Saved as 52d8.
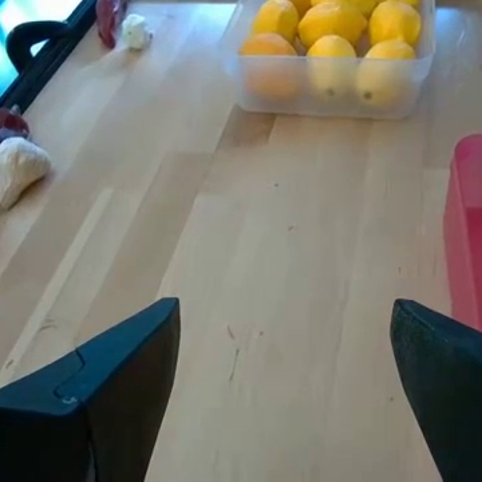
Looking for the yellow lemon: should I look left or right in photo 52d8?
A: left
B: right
B
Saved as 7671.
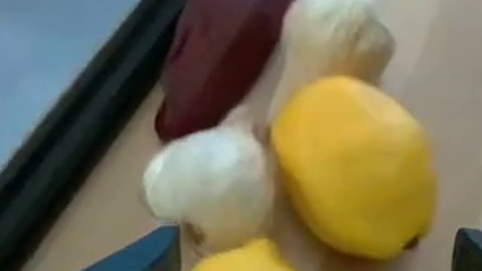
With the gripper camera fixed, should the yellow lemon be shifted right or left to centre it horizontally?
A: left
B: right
A
